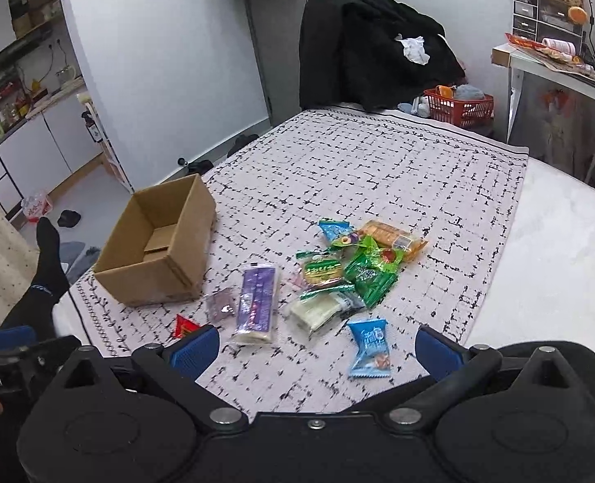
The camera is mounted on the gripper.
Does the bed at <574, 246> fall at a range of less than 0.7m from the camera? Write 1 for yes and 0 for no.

1

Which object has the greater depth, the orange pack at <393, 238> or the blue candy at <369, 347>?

the orange pack

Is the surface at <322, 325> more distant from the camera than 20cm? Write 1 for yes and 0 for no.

1

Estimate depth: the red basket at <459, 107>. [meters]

0.621m

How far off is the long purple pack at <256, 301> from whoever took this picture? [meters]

0.377m

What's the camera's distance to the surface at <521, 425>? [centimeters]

4.0cm

